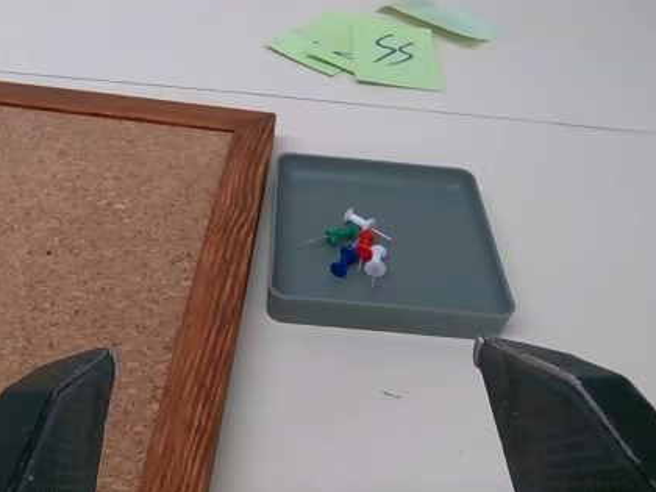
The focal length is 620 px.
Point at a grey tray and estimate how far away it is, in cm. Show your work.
Position in the image: (434, 239)
Edge pixels: (272, 236), (498, 257)
Size in pixels = sqrt((498 - 272)^2 + (257 - 236)^2) = 227 px
True size ≈ 8.9 cm
Depth = focal length * true size / size in pixels = 620 * 8.9 / 227 = 24.3 cm
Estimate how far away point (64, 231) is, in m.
0.229
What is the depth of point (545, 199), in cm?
28.8
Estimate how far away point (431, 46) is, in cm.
39.1
